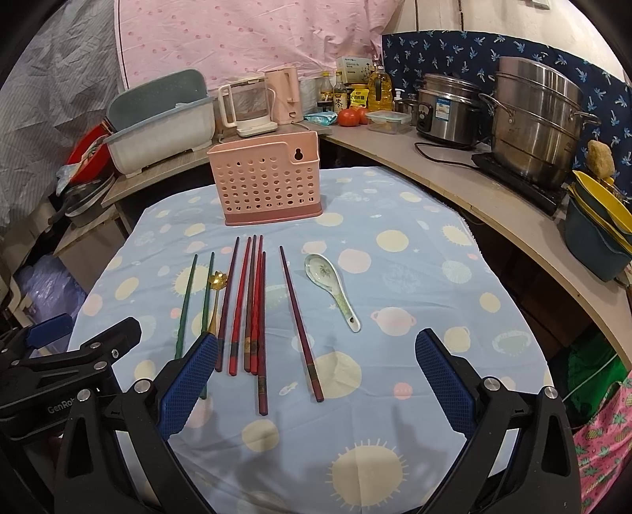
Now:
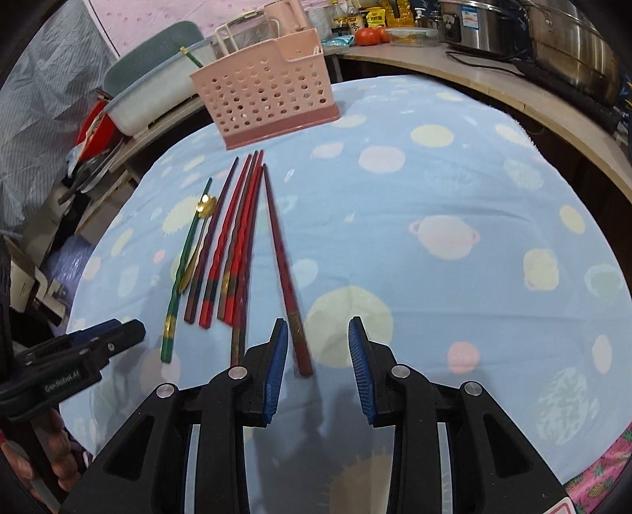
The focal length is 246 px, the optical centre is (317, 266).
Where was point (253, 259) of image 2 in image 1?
[265, 329]
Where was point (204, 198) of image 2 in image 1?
[213, 271]
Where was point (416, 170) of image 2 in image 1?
[378, 272]
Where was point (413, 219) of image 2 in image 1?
[374, 309]
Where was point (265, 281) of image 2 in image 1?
[277, 345]
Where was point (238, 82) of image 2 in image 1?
[249, 172]
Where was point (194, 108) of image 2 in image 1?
[190, 166]
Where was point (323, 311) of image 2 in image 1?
[319, 366]
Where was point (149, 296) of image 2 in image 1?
[171, 346]
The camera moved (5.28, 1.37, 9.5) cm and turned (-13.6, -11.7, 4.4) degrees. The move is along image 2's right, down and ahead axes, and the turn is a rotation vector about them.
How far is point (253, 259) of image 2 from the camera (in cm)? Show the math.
In image 1: (265, 329)
Lens distortion: small
Without the rotation = (265, 329) rotated by (13.6, 11.7, -4.4) degrees = (320, 270)
Shift in x = 320 - 253 = 67 px
Pixels from centre = 320 - 317 = 3 px
Depth = (focal length · move right - pixels from centre · move ahead) / shift = (246 · 5.28 - 3 · 9.5) / 67 = (1298.88 - 28.5) / 67 = 1270.38 / 67 = 19.0 cm
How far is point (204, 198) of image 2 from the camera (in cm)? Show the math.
In image 1: (213, 271)
Lens distortion: too large to triangulate
Estimated depth ≈ 24.7 cm
